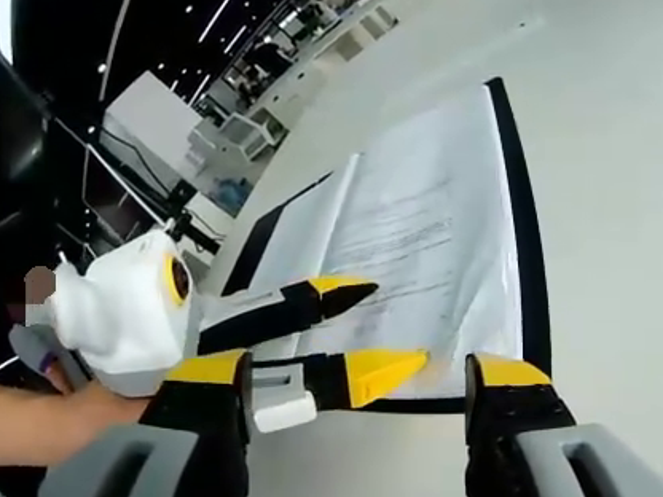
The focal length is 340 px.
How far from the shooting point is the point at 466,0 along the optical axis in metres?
0.549

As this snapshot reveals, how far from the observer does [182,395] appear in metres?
0.081

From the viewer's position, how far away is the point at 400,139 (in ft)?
1.162

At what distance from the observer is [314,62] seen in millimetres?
2407

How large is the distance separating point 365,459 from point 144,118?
16.062 feet

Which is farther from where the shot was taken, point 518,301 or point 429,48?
point 429,48

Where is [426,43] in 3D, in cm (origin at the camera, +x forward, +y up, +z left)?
(54.9, 39.6, -18.2)

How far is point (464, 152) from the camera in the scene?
26.4 centimetres

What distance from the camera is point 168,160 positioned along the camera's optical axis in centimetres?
397.8

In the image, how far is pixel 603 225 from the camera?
0.140 metres

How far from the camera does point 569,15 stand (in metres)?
0.248

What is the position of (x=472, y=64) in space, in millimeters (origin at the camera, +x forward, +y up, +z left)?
(357, 233, -180)

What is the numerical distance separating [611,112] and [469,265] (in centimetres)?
15.7

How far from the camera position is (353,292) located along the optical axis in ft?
0.779

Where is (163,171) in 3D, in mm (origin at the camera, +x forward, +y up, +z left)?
(4130, 1003, 2325)

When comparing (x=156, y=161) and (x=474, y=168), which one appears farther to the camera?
(x=156, y=161)

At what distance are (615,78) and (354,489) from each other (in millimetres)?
346

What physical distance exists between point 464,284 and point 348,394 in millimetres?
91

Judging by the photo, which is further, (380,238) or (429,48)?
(429,48)

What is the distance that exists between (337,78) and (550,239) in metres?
0.966

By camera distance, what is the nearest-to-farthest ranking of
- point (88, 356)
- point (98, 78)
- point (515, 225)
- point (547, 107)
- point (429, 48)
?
1. point (88, 356)
2. point (515, 225)
3. point (547, 107)
4. point (429, 48)
5. point (98, 78)

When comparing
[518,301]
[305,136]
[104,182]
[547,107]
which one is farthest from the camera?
[305,136]

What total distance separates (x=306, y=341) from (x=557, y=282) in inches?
7.71
